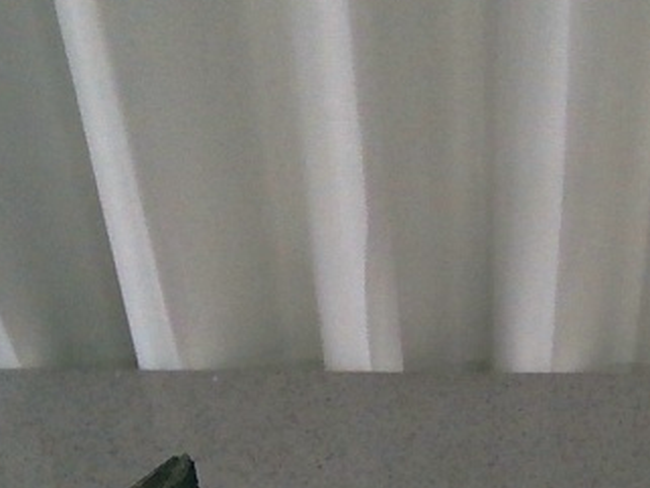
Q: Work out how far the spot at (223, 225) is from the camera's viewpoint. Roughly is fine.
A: 66 cm
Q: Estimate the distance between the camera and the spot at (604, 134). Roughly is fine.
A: 57 cm
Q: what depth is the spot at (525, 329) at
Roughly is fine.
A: 63 cm
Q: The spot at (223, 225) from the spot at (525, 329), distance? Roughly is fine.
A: 25 cm
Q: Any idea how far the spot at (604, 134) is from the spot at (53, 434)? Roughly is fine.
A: 46 cm
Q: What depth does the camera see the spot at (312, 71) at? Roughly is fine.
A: 56 cm
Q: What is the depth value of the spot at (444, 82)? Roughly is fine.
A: 59 cm
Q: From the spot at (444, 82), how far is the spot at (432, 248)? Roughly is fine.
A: 13 cm
